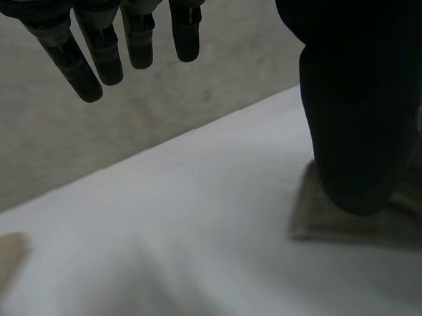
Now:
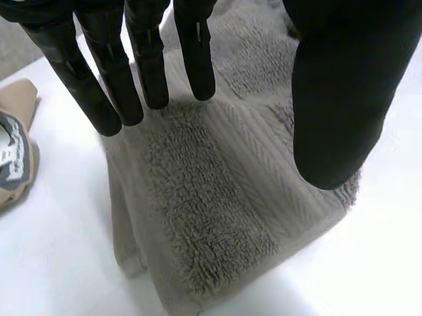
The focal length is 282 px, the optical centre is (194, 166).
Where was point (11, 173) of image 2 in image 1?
out of view
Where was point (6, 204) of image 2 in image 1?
out of view
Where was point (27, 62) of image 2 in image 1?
[26, 200]
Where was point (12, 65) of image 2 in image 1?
[10, 202]
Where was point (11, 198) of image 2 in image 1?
out of view
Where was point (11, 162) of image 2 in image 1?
out of view
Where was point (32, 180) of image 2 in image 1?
out of view
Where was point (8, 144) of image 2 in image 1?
out of view
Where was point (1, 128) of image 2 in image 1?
out of view
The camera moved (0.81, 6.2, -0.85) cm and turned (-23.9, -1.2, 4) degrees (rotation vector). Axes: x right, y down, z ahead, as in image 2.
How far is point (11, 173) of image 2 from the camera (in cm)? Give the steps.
Same point in image 1: out of view, so can't triangulate
Depth by eye ~ 25.5 cm
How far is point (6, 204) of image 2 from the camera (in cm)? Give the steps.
Same point in image 1: out of view, so can't triangulate
Depth by eye ~ 22.8 cm
